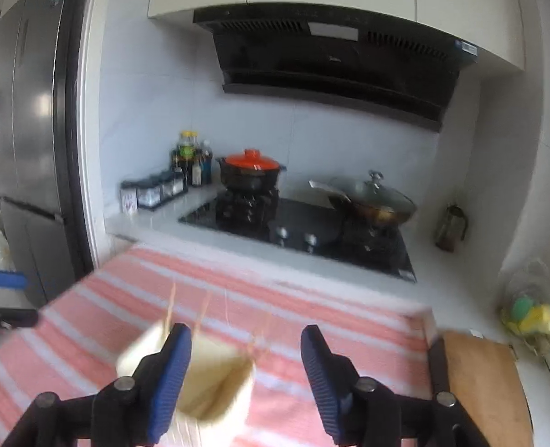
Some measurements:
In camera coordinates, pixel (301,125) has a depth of 43.7 in.
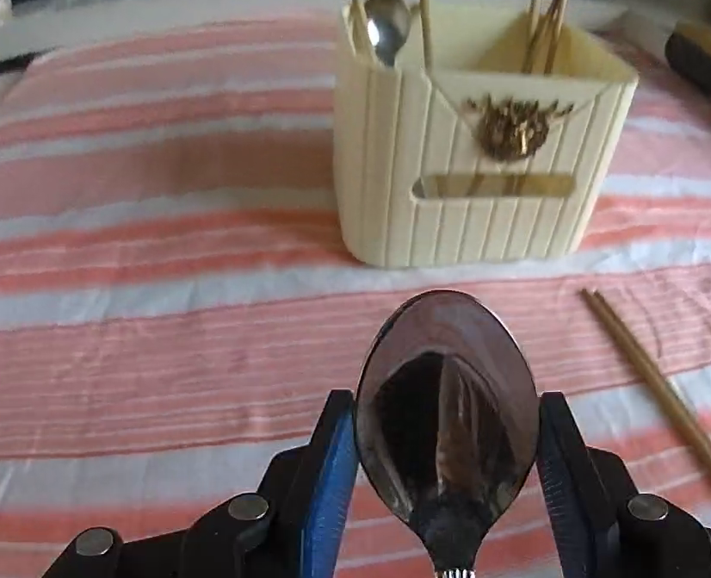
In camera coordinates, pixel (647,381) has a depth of 9.8 in.
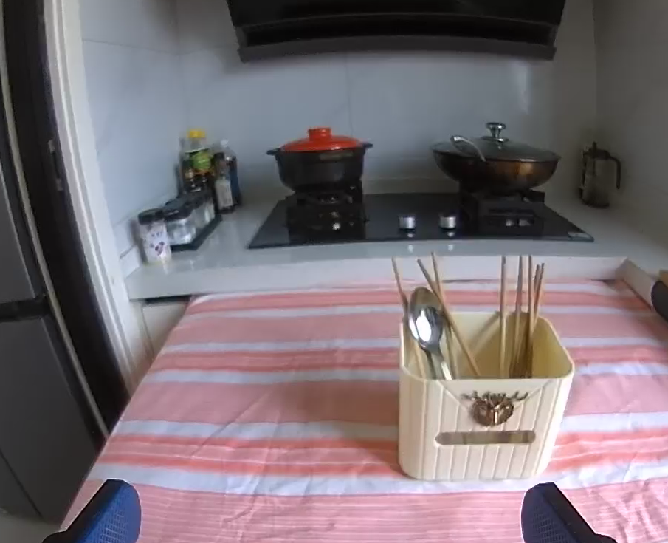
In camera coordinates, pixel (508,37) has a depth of 42.6 in.
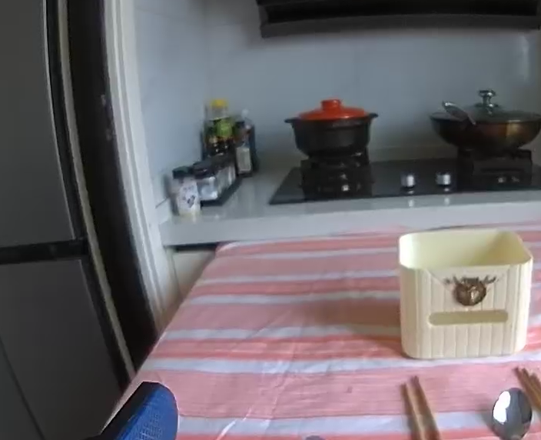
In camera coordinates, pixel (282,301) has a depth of 29.1 in.
